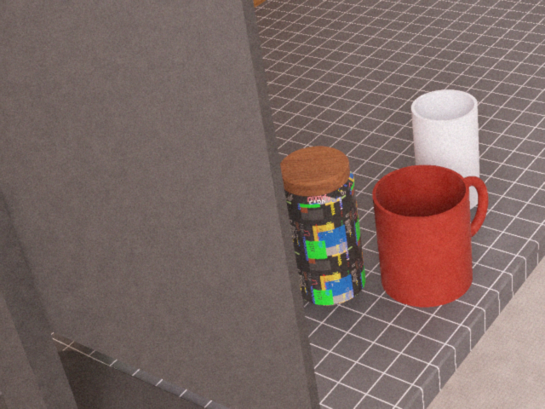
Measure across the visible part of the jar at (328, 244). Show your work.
True span ≈ 14.9 cm
Endpoints: (313, 147), (338, 303)
Apparent span = √((338 - 313)² + (303 - 147)²) = 158 px
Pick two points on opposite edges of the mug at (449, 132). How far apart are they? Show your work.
True span ≈ 6.4 cm
Endpoints: (413, 134), (477, 132)
Apparent span = √((477 - 413)² + (134 - 132)²) = 64 px
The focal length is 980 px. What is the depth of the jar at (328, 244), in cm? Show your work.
Depth = focal length × true span / apparent span = 980 × 14.9 / 158 = 92.4 cm
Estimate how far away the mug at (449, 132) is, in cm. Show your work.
Depth = focal length × true span / apparent span = 980 × 6.4 / 64 = 98.0 cm
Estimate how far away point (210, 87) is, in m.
0.474
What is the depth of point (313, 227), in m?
0.871
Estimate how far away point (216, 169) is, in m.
0.505
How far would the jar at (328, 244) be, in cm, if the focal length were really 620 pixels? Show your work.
Depth = focal length × true span / apparent span = 620 × 14.9 / 158 = 58.5 cm
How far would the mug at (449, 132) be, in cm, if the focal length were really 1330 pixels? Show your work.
Depth = focal length × true span / apparent span = 1330 × 6.4 / 64 = 133.0 cm
